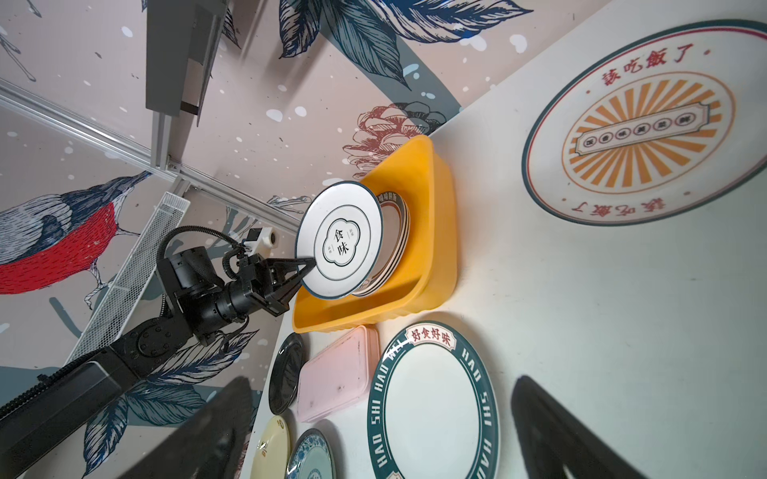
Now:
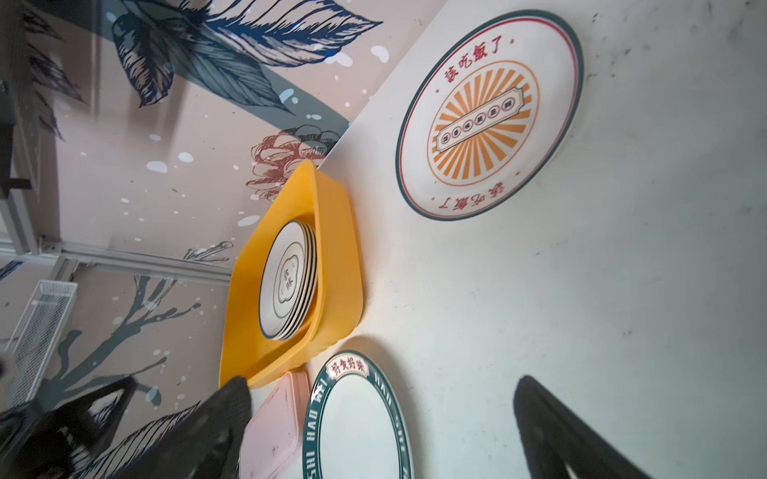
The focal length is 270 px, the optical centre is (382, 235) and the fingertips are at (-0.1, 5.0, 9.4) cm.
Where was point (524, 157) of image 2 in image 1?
[699, 178]
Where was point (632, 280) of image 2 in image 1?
out of view
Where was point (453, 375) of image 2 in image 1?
[557, 372]
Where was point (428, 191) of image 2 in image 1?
[558, 191]
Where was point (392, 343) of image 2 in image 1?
[484, 327]
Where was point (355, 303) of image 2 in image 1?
[449, 281]
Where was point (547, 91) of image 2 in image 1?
[749, 112]
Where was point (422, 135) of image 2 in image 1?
[558, 134]
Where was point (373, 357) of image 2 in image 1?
[464, 334]
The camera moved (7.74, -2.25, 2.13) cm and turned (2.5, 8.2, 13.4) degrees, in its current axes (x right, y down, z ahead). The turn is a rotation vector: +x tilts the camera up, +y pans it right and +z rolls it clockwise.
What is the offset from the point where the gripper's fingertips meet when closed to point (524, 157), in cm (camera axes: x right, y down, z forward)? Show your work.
Same point in image 1: (699, 178)
Lens distortion: small
Corrected for the turn = (699, 178) rotated by (-2.5, -8.2, -13.4) degrees = (601, 139)
Parallax in x = 601 - 524 = 77 px
Pixels from centre = 601 - 382 = 219 px
Depth = (focal length * move right - pixels from centre * move ahead) / parallax = (270 * 7.74 - 219 * 2.13) / 77 = (2089.8 - 466.47) / 77 = 1623.33 / 77 = 21.1 cm
Right of the camera ≈ 11.2 cm
Down from the camera ≈ -5.7 cm
Offset = (right, down, depth) - fingertips = (11.2, -5.7, 21.1) - (-0.1, 5.0, 9.4) = (11.3, -10.7, 11.7) cm
Between the fingers? no
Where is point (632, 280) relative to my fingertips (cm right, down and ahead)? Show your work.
Same point in image 1: out of view, so can't triangulate
Estimated depth ≈ 15.1 cm
Right of the camera ≈ 14.1 cm
Down from the camera ≈ 2.4 cm
Offset = (right, down, depth) - fingertips = (14.1, 2.4, 15.1) - (-0.1, 5.0, 9.4) = (14.2, -2.6, 5.7) cm
Between the fingers? no
